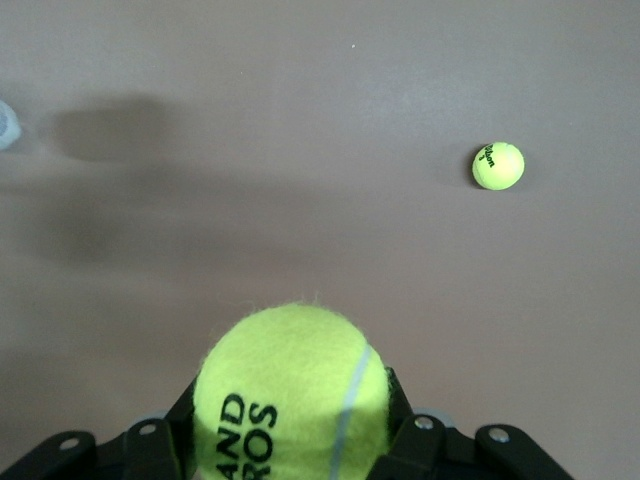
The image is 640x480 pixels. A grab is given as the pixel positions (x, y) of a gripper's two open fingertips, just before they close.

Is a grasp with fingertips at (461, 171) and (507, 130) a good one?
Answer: No

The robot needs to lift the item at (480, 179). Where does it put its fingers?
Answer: [[488, 195], [503, 135]]

